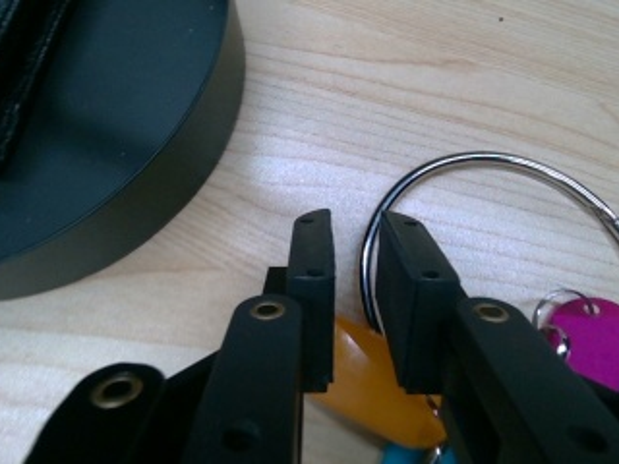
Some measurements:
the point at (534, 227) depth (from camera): 0.127 m
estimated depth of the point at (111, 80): 0.141 m
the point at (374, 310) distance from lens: 0.104 m
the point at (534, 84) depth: 0.142 m
